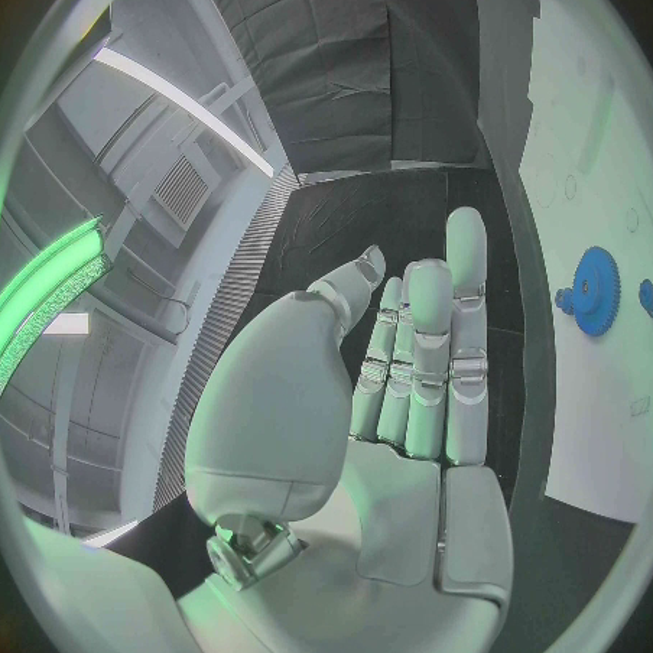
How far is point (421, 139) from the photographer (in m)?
0.745

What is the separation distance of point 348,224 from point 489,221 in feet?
2.362

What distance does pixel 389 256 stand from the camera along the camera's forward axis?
0.837m

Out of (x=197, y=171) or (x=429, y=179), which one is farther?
(x=197, y=171)

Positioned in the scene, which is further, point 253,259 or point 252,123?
point 252,123

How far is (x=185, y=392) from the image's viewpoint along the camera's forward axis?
114.5 centimetres

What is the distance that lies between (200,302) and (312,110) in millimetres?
1356

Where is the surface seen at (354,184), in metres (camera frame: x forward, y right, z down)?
(1.077, 0.167, -0.702)

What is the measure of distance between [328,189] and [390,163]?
428mm

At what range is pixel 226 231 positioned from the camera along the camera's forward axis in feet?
5.219

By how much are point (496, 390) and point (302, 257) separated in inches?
42.26

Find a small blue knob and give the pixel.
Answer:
(649, 298)

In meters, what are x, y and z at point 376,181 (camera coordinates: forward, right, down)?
(1.006, 0.285, -0.684)

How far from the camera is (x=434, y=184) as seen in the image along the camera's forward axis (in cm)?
83.2

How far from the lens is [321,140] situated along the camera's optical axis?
93.3 cm

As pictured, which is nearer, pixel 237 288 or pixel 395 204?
pixel 395 204

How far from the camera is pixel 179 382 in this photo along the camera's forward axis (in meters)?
1.171

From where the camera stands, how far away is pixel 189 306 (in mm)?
1418
